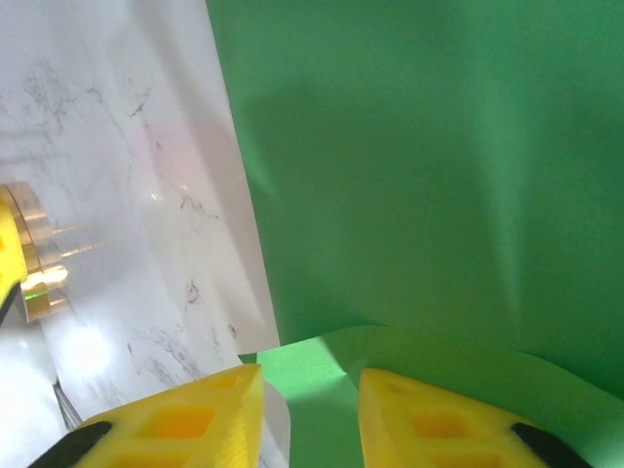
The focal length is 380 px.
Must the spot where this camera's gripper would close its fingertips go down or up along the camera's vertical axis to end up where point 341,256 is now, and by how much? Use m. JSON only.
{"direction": "up", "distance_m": 0.032}

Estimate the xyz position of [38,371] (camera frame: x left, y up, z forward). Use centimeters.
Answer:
(41.3, -20.4, 57.5)

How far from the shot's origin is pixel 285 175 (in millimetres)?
93

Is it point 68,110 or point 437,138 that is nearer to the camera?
point 437,138

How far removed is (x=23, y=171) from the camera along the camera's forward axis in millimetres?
315

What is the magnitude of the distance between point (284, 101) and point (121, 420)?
7.1 cm

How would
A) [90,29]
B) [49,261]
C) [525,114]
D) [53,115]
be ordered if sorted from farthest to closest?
[49,261]
[53,115]
[90,29]
[525,114]

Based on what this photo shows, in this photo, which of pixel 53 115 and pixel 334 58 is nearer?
pixel 334 58

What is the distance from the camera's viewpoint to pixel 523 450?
0.056 meters

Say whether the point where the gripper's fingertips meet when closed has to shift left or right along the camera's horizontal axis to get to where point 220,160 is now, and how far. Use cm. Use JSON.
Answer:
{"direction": "left", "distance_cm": 2.7}

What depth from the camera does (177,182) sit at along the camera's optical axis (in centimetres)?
13.3

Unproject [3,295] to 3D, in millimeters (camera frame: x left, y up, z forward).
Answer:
(92, -18, 113)

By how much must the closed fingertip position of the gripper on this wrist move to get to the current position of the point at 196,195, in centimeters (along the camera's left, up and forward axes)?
(3.9, 5.0, 3.3)

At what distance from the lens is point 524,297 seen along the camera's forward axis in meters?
0.061

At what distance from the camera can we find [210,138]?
0.112 meters

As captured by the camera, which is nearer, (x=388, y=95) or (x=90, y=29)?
(x=388, y=95)

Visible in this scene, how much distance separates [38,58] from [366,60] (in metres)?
0.218

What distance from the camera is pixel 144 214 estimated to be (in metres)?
0.161

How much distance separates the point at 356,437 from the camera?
3.84 inches

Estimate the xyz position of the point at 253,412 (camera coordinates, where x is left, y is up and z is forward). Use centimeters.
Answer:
(1.2, -3.7, 7.9)

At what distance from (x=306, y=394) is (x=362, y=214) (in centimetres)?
5.0

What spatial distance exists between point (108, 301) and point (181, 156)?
156 mm

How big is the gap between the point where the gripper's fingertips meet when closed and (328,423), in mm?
15

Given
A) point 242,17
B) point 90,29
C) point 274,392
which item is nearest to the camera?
point 242,17

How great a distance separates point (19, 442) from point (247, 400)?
708mm

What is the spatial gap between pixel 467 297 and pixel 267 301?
0.203ft

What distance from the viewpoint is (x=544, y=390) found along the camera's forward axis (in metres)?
0.060
